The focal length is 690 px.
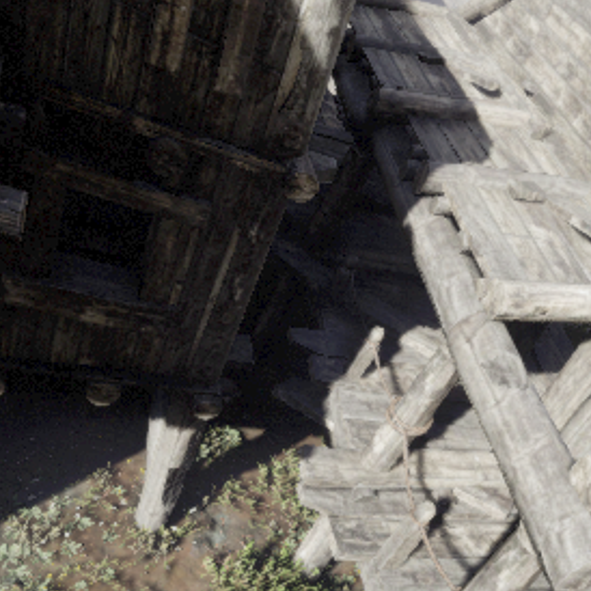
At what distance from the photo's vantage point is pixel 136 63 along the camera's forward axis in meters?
5.45

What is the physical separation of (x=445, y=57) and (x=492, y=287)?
6.29 meters

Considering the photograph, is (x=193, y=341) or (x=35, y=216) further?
(x=193, y=341)

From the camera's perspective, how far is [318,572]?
8644 mm

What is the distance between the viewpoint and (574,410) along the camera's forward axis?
26.0 ft

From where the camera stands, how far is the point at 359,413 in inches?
338

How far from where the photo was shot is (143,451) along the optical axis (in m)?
10.2

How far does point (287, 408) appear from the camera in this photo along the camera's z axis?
453 inches

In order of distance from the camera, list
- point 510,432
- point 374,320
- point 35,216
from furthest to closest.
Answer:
point 374,320, point 35,216, point 510,432

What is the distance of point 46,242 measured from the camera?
627cm

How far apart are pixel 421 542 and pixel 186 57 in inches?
206

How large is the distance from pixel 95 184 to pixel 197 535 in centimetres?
530

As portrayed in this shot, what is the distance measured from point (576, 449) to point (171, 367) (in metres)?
4.66

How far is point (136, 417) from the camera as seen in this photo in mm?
10605

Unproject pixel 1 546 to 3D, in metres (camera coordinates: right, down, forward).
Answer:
(-3.27, 2.94, 8.57)

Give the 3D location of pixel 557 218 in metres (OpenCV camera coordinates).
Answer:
(3.24, -0.95, 8.21)

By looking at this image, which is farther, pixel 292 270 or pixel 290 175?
pixel 292 270

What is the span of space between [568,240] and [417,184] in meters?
1.96

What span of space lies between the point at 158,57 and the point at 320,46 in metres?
1.14

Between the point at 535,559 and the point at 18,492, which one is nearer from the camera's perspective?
the point at 535,559

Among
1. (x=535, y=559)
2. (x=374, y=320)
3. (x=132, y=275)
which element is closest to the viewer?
(x=535, y=559)

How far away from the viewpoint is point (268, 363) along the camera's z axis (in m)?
12.4

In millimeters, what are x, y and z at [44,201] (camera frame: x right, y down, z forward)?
(-1834, -665, 6021)
